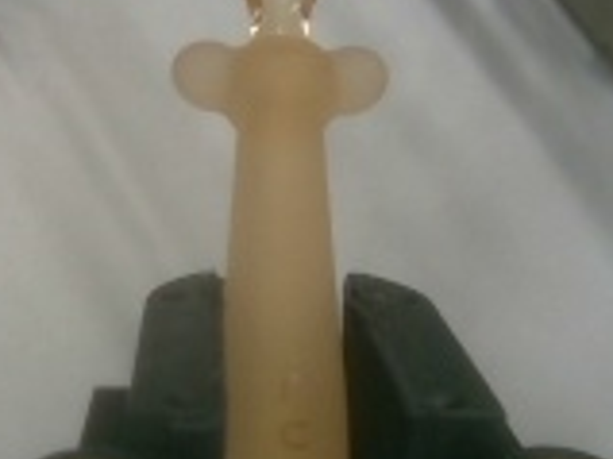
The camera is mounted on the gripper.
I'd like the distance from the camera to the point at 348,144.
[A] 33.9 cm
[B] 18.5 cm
[B] 18.5 cm
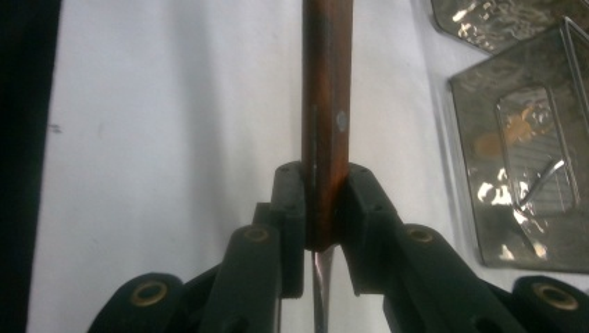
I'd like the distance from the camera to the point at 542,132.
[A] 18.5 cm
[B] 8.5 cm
[A] 18.5 cm
